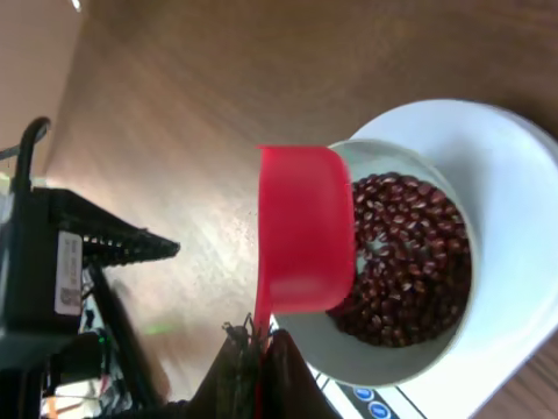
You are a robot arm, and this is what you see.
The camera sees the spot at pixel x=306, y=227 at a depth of 4.2 inches.
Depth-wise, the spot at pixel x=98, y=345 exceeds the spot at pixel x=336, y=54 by 7.2 inches.
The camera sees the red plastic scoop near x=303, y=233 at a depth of 4.2 inches.
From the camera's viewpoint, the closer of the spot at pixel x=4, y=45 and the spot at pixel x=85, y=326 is the spot at pixel x=85, y=326.
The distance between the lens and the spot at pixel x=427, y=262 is 7.8 inches.
